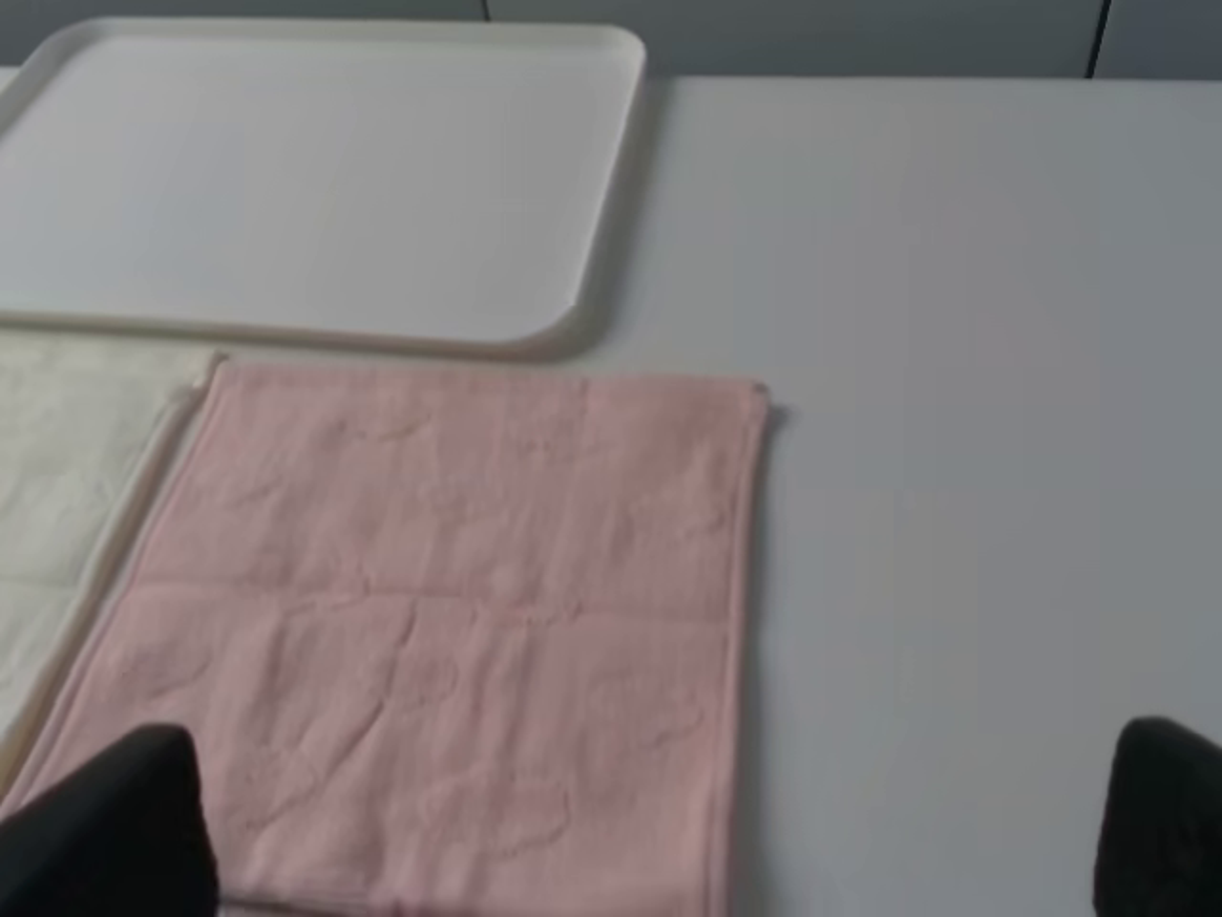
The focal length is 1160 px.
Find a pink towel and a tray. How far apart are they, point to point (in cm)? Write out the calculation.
Pink towel: pixel (461, 619), depth ~ 41.4 cm
Tray: pixel (327, 182), depth ~ 57.6 cm
Offset across the image ~ 21.2 cm
Depth offset = 57.6 - 41.4 = 16.2 cm
Total distance = sqrt(offset across the image**2 + depth offset**2) = sqrt(21.2**2 + 16.2**2) = 26.7 cm
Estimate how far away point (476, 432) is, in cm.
46.9
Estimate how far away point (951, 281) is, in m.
0.504
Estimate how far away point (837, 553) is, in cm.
42.3
